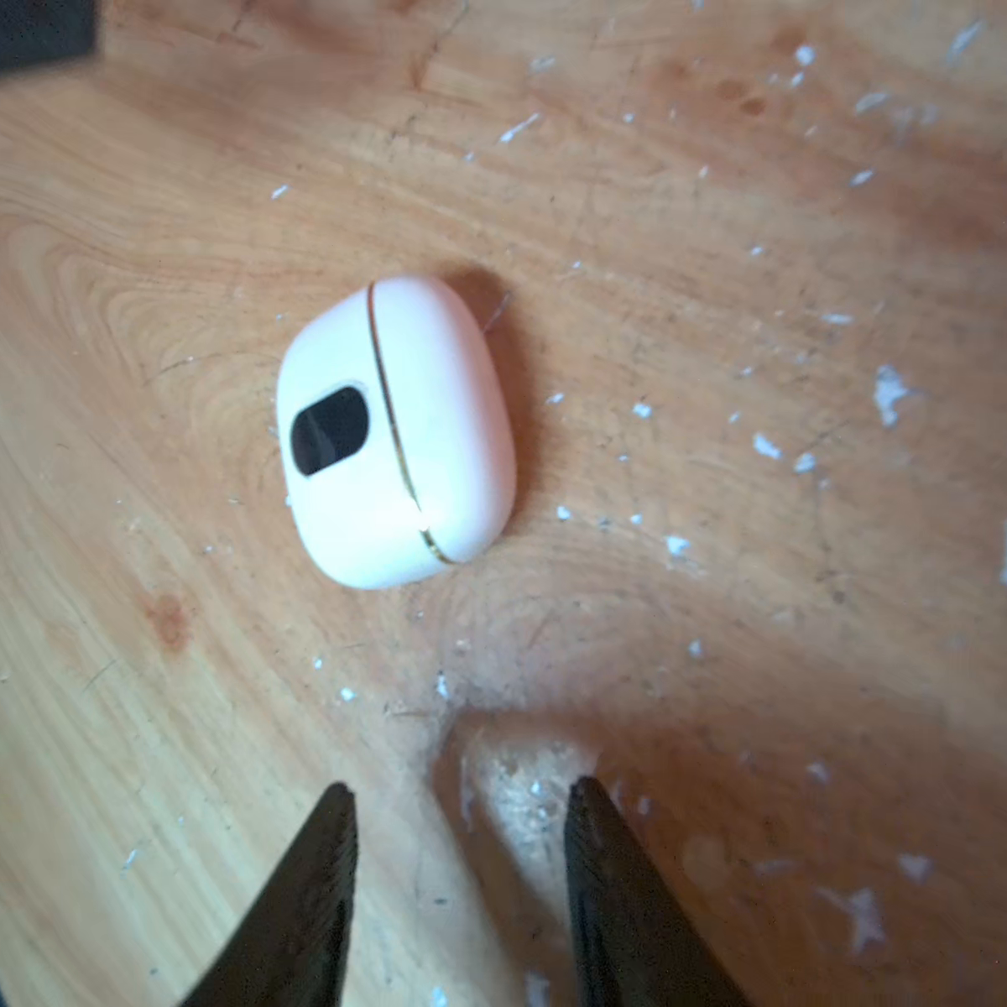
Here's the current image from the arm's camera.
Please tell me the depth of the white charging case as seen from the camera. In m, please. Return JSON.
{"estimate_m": 0.099}
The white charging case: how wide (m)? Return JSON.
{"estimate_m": 0.044}
